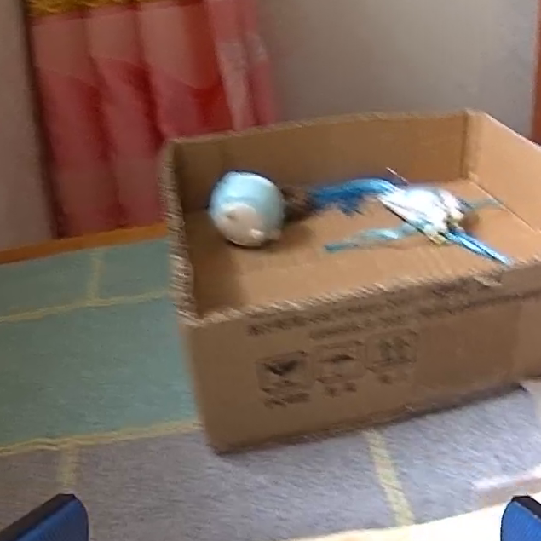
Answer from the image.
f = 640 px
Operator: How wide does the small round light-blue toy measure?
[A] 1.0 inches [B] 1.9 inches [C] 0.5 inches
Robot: [B]
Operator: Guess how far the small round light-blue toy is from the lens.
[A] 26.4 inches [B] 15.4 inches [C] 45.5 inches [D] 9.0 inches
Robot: [B]
